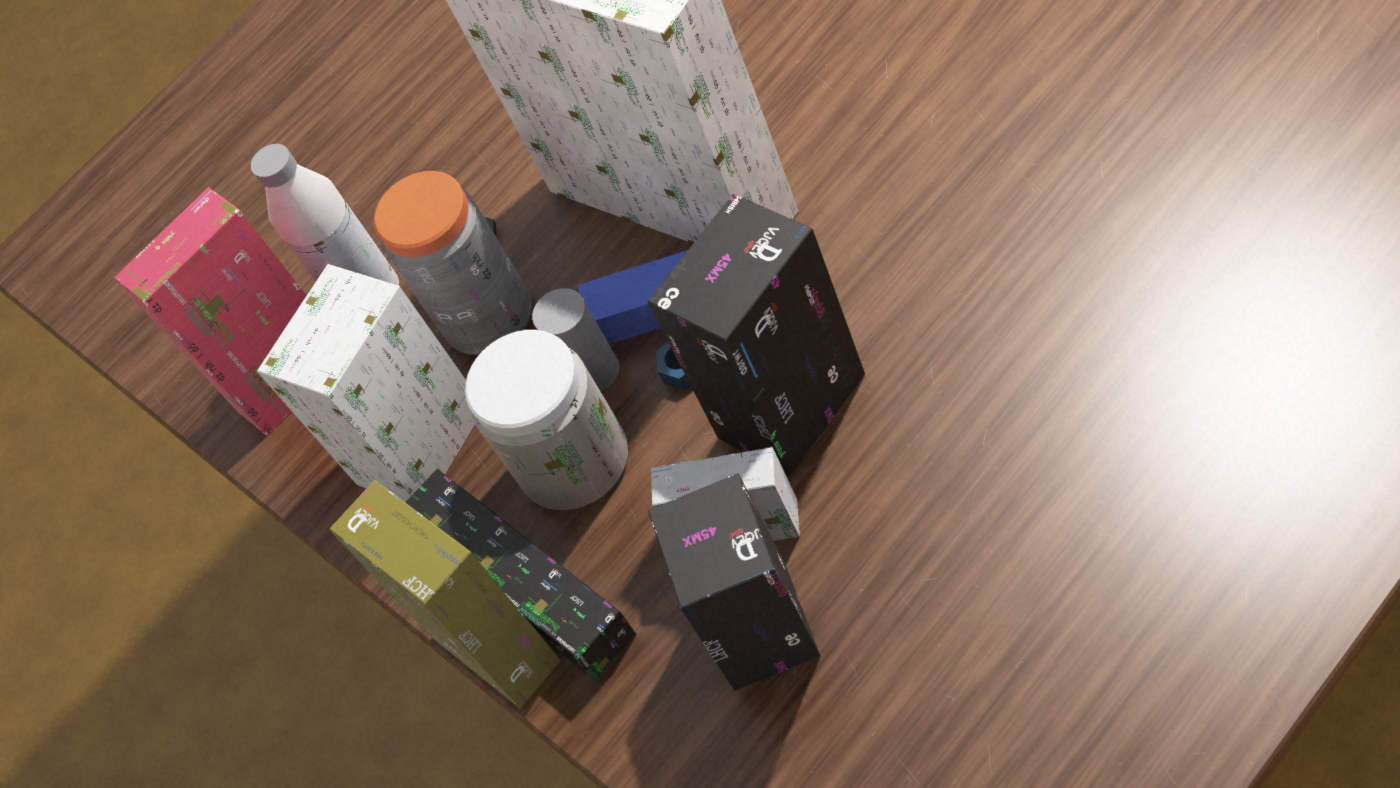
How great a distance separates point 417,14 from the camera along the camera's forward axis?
63.19 inches

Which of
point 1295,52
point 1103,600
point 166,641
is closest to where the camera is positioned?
point 1103,600

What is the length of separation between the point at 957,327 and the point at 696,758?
0.356 m

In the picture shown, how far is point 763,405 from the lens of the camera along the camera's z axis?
1185 mm

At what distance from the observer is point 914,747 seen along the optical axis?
44.54 inches

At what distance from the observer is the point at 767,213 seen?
3.792 feet

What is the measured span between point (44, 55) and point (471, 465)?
212.6 centimetres

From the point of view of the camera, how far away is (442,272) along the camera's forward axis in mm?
1291

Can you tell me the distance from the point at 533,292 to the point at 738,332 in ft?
1.062

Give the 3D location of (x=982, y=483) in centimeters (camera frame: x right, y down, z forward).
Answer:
(18.9, 6.0, 121.4)

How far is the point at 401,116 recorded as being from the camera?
1.544 metres

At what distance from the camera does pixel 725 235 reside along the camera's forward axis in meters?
1.156

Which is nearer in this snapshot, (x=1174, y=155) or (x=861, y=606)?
(x=861, y=606)

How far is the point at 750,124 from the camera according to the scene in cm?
127.3

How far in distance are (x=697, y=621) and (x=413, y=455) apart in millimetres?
298

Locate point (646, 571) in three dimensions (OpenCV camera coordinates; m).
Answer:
(-0.037, 0.122, 1.248)

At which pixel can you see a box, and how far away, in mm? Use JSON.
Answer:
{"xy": [218, 300], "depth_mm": 1297}

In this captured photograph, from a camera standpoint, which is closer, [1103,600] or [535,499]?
[1103,600]
